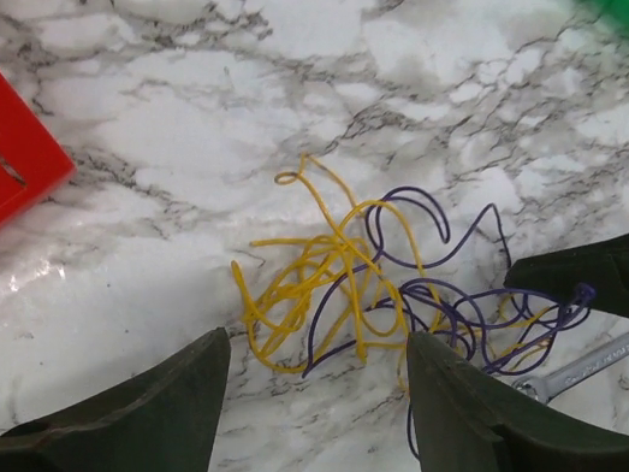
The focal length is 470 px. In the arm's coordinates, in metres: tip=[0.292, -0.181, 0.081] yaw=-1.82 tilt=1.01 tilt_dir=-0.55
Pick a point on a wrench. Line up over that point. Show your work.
Wrench: at (545, 388)
Going straight down, the gripper lands at: (264, 337)
Error right in the picture ≈ 0.167 m
Error up in the picture ≈ -0.034 m
Picture right, in the arm's axes = (cos(yaw), sin(yaw)) = (cos(-1.82), sin(-1.82)) = (-0.247, -0.969)
Picture up, in the arm's axes = (-sin(yaw), cos(yaw)) = (0.969, -0.247)
Move = error right × picture right + error up × picture up = 0.167 × (-0.247, -0.969) + (-0.034) × (0.969, -0.247) = (-0.074, -0.153) m
New position = tip + move = (0.292, -0.181) + (-0.074, -0.153) = (0.218, -0.334) m
Length of the move = √((-0.074)² + (-0.153)²) = 0.170 m
Already lined up (within 0.02 m)? 0.170 ≥ 0.02, so no
